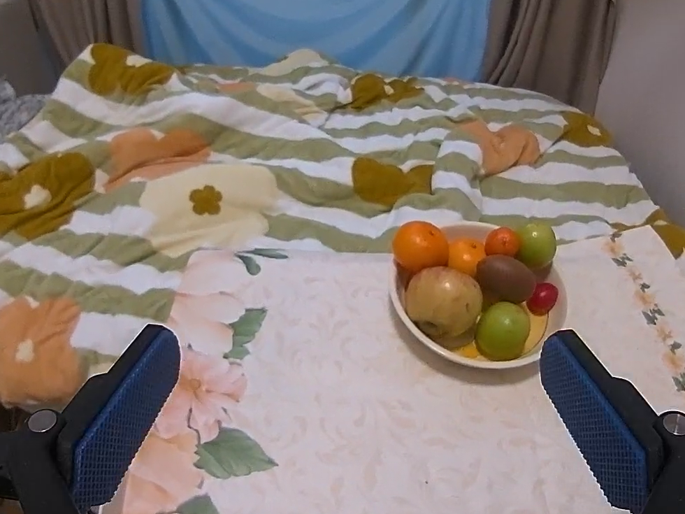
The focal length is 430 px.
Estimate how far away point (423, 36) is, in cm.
156.0
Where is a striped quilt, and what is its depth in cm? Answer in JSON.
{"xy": [100, 199], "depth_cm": 83.4}
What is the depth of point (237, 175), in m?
0.852
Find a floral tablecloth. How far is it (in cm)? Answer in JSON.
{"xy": [365, 465], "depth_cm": 31.3}
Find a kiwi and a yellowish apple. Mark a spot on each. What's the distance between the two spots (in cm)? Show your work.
Kiwi: pixel (505, 278), depth: about 39.7 cm
Yellowish apple: pixel (444, 304), depth: about 37.4 cm
Gap across the image: about 6.8 cm
Depth gap = 39.7 - 37.4 = 2.3 cm
Distance = sqrt(gap across the image^2 + depth gap^2) = sqrt(6.8^2 + 2.3^2) = 7.2 cm
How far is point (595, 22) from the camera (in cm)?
127.9
